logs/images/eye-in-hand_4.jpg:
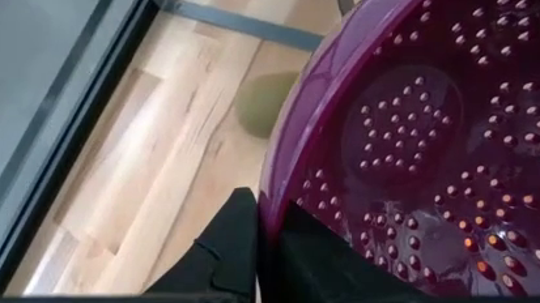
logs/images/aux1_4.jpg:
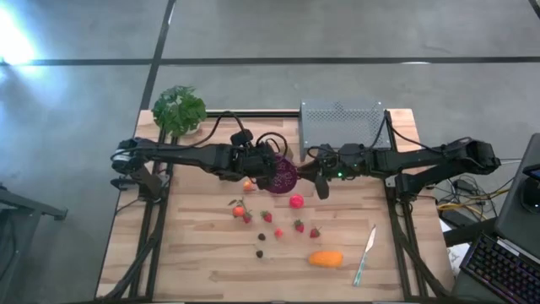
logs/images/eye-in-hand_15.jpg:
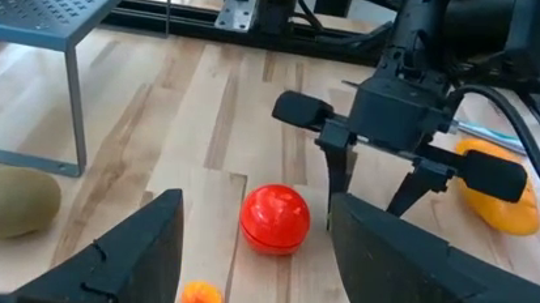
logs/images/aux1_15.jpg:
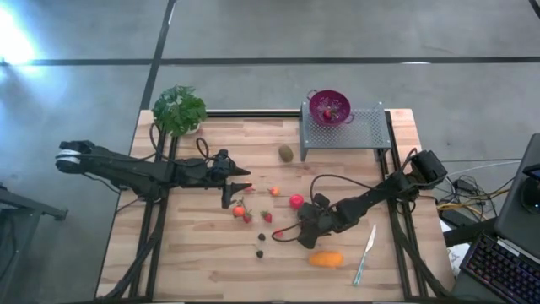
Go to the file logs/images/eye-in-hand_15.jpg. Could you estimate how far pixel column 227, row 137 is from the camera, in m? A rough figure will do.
around 0.44 meters
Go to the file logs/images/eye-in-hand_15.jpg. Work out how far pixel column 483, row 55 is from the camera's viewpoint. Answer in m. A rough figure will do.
around 0.29 meters
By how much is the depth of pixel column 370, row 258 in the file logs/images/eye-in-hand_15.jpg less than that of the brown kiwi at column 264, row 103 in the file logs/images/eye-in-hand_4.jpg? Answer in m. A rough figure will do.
0.22 meters
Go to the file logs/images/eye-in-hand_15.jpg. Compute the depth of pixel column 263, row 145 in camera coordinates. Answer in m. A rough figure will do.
around 0.45 meters
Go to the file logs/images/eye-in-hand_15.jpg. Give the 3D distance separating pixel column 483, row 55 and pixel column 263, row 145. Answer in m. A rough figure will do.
around 0.22 meters
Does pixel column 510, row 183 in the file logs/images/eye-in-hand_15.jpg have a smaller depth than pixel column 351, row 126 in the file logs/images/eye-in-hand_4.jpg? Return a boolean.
false
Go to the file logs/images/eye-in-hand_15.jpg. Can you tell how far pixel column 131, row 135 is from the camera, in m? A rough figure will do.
around 0.42 meters
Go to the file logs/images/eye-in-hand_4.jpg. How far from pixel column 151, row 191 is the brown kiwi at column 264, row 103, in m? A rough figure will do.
around 0.14 meters
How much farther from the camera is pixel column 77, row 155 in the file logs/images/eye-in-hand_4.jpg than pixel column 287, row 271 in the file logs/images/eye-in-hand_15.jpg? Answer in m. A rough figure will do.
0.08 meters
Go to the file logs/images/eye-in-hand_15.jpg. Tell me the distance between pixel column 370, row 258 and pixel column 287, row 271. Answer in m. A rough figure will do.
around 0.25 meters
